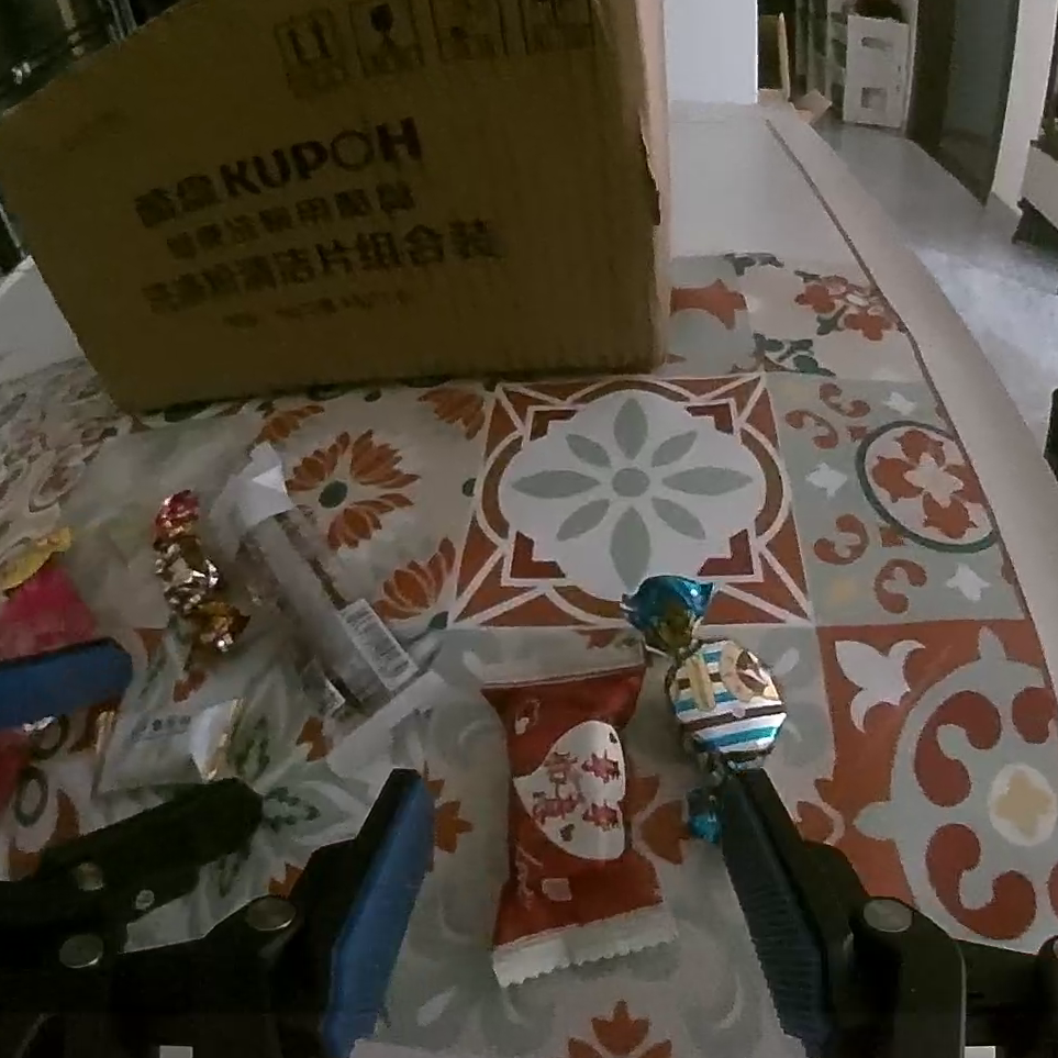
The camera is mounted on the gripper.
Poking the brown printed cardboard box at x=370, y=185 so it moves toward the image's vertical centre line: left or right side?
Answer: left
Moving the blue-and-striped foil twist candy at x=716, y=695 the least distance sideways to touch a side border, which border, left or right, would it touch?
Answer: right
